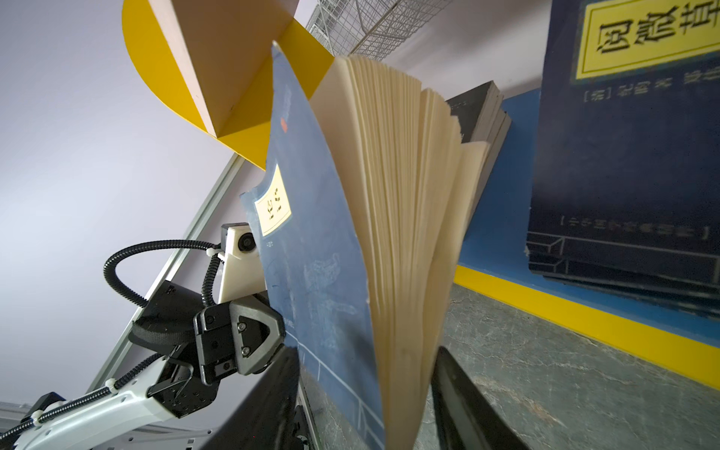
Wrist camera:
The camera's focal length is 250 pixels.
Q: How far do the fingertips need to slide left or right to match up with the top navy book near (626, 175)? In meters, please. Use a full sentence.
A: With respect to the gripper tips, the lateral displacement of the top navy book near (626, 175) is 0.132 m right.
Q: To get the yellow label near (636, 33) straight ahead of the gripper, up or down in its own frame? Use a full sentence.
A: In the gripper's own frame, the vertical direction toward the yellow label near (636, 33) is up.
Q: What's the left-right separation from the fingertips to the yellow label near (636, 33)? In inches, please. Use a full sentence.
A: Relative to the jaws, the side-to-side position of the yellow label near (636, 33) is 5.0 in right.
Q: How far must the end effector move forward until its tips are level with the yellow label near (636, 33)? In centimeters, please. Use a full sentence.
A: The gripper's remaining advance to be level with the yellow label near (636, 33) is 7.6 cm.
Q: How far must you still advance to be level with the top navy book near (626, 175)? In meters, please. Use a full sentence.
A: Looking down the gripper's axis, the fingertips are behind the top navy book near (626, 175) by 0.058 m.
